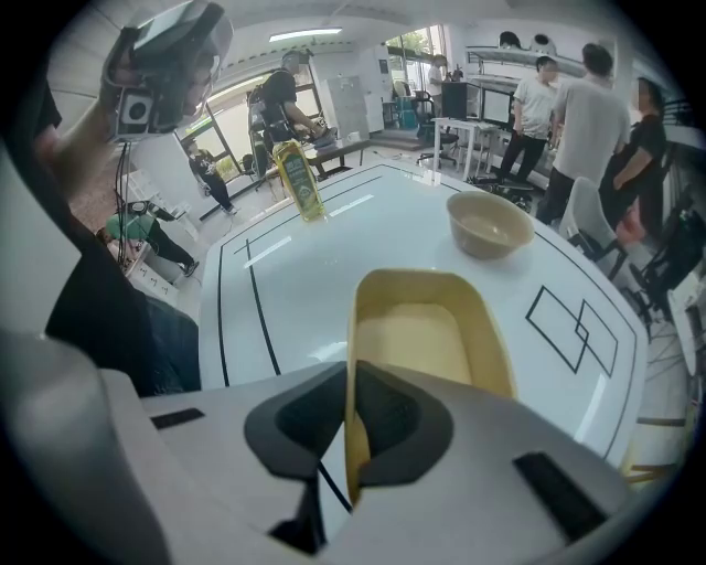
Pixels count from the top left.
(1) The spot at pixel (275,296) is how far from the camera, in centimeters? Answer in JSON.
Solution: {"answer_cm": 22.2}
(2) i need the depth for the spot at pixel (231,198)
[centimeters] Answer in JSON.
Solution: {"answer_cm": 338.0}
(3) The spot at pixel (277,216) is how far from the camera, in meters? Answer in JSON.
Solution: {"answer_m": 0.365}
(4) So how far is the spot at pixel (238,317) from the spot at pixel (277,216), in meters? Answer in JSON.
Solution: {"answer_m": 0.255}
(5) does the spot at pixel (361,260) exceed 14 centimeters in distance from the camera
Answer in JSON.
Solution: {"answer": true}
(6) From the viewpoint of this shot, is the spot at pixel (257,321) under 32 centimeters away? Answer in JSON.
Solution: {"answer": true}
